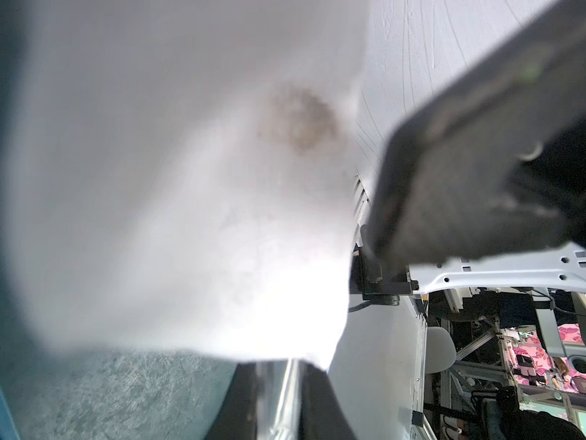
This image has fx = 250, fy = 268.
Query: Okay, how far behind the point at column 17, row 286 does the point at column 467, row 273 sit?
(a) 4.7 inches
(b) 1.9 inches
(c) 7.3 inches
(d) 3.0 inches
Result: (c)
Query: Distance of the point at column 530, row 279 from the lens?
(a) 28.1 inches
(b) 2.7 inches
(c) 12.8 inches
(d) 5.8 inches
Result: (c)
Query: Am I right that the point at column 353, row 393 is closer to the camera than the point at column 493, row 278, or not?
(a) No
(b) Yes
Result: (a)
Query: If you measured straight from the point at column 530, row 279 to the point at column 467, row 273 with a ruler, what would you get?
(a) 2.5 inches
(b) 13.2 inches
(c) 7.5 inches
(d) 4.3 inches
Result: (a)
